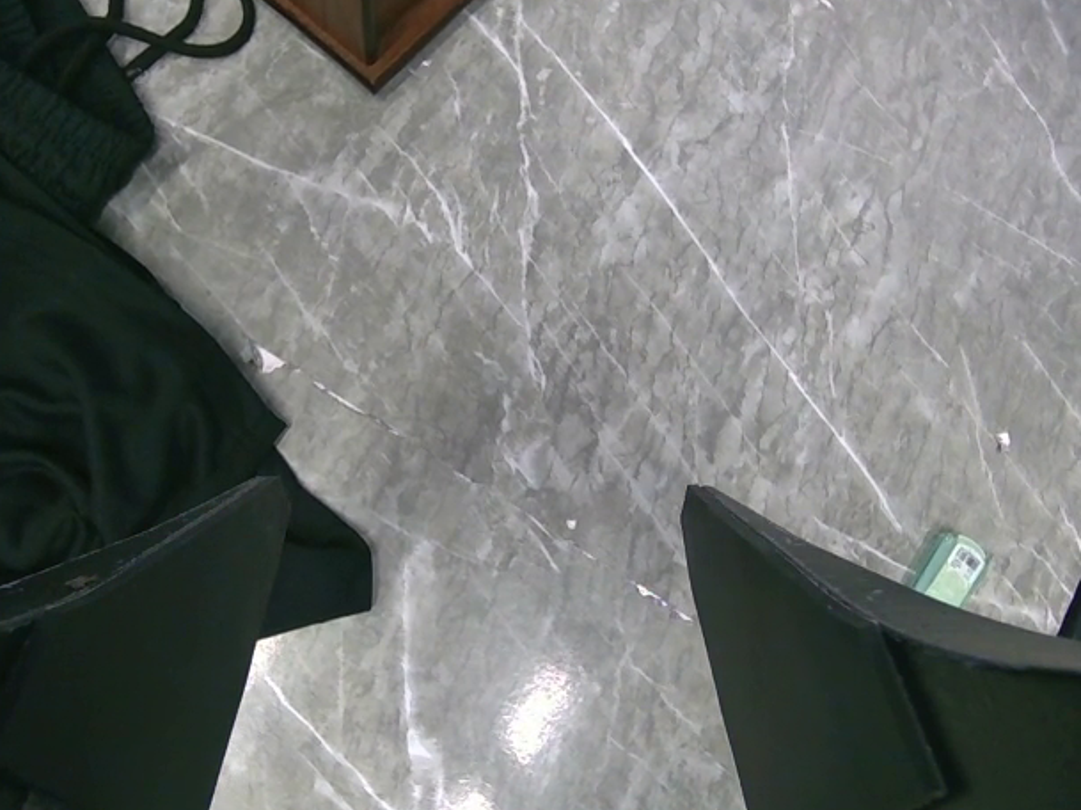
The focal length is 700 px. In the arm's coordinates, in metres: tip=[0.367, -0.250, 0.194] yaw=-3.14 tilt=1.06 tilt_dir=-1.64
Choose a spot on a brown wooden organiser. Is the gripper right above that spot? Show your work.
Brown wooden organiser: at (373, 27)
Going straight down, the gripper lands at: (447, 518)
Offset right in the picture ≈ -0.042 m
Offset up in the picture ≈ 0.212 m
Picture right, in the arm's axes = (cos(yaw), sin(yaw)) = (cos(-3.14), sin(-3.14)) = (-1.000, -0.002)
Picture up, in the arm's axes = (-sin(yaw), cos(yaw)) = (0.002, -1.000)
Move = offset right × picture right + offset up × picture up = -0.042 × (-1.000, -0.002) + 0.212 × (0.002, -1.000) = (0.042, -0.212) m
New position = tip + move = (0.367, -0.250) + (0.042, -0.212) = (0.409, -0.462) m
Length of the move = √(0.042² + (-0.212)²) = 0.216 m
Lined up (within 0.02 m)? 0.216 ≥ 0.02, so no
